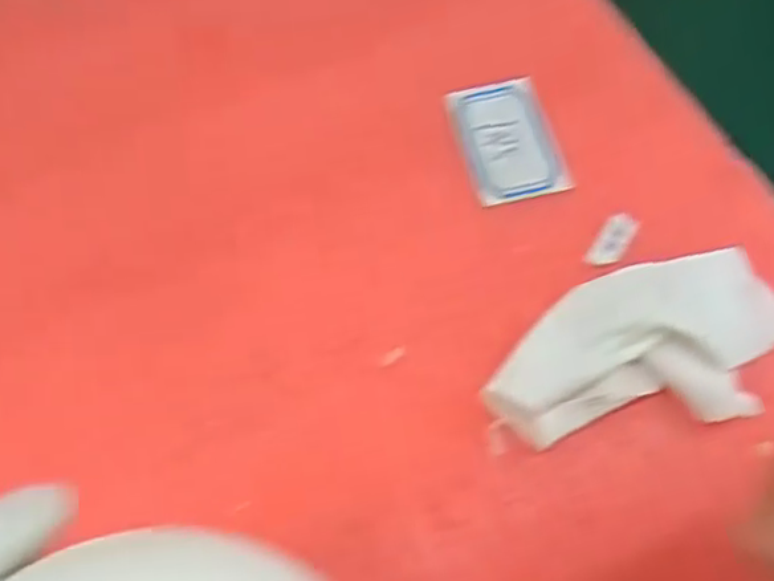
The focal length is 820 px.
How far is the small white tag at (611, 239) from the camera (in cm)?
24.3
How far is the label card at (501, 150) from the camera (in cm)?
26.2
